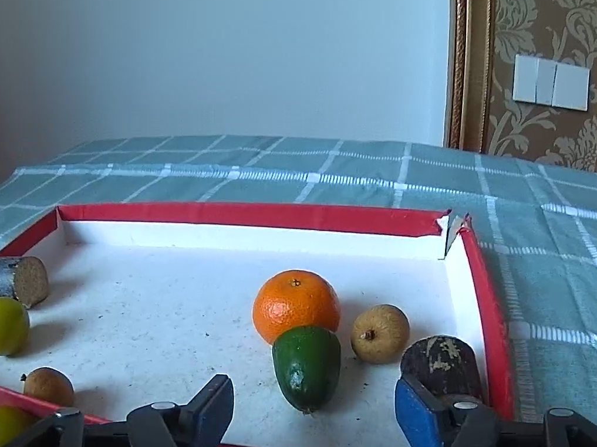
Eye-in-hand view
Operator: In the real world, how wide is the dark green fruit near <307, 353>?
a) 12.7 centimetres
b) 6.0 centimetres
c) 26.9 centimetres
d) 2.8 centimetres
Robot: d
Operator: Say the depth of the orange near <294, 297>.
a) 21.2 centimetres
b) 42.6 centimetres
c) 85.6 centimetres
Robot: a
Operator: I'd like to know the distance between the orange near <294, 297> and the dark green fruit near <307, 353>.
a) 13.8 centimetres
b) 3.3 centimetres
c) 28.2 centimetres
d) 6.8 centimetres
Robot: b
